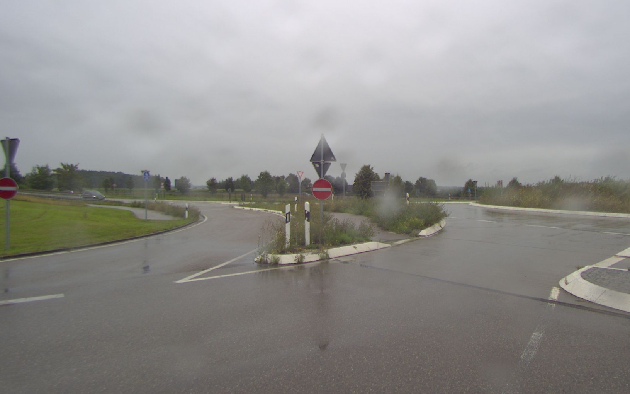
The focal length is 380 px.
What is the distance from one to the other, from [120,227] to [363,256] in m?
12.5

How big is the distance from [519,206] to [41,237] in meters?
25.1

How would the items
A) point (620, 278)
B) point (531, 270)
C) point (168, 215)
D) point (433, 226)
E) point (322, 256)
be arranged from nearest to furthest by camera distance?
point (620, 278), point (531, 270), point (322, 256), point (433, 226), point (168, 215)

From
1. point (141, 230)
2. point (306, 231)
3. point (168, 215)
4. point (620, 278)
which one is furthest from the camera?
point (168, 215)

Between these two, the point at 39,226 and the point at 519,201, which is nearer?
the point at 39,226

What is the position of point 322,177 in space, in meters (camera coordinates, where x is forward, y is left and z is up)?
(11.09, -0.22, 0.55)

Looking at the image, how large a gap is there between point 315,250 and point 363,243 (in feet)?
5.62

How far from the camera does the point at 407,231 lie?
13.2 metres

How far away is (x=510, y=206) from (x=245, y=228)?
18.3 meters

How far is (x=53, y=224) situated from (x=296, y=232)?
12.4 m

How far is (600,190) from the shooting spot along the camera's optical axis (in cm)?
557

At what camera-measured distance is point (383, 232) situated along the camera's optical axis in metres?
13.1

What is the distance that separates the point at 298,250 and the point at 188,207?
21492mm

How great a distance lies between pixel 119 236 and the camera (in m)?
14.0

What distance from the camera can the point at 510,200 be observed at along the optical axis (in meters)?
27.7

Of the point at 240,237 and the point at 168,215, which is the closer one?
the point at 240,237

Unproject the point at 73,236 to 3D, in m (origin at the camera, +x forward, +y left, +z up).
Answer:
(13.90, 8.53, -1.34)

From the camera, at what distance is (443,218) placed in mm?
17781

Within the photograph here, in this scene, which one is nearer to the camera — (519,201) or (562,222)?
(562,222)

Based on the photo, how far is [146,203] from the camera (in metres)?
38.1

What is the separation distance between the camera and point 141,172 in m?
24.2

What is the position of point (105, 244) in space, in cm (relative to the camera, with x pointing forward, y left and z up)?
(1216, 651, -141)

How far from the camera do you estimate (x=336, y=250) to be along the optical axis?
9.40 m
